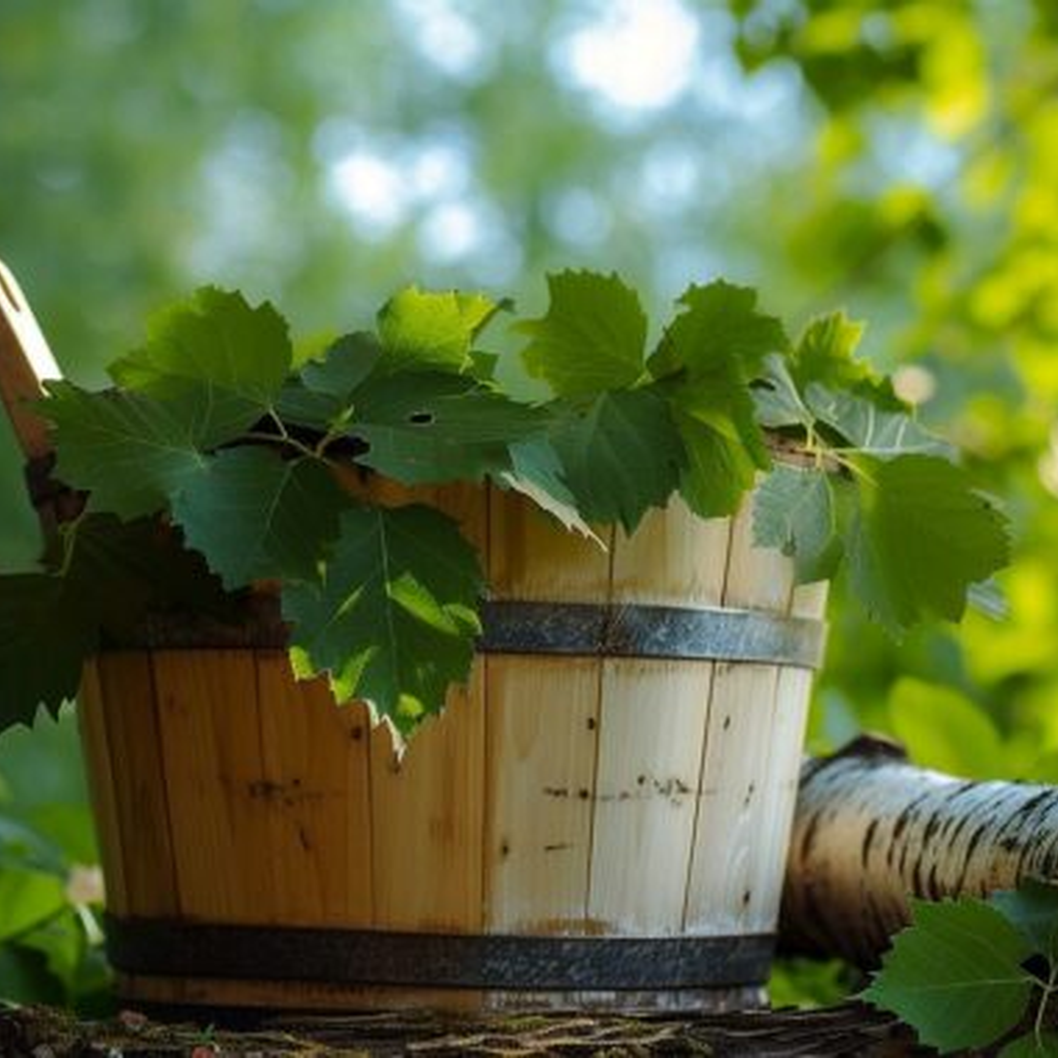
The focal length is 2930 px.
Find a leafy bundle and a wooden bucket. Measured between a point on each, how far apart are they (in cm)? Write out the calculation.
Leafy bundle: pixel (435, 407), depth ≈ 104.2 cm
Wooden bucket: pixel (483, 800), depth ≈ 110.3 cm
Difference across the image ≈ 14.6 cm
Depth difference = 110.3 − 104.2 = 6.1 cm
Total distance = √(difference across the image² + depth difference²) = √(14.6² + 6.1²) = 15.8 cm
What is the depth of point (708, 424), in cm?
109.1
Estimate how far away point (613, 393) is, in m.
1.10
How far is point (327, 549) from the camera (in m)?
1.03
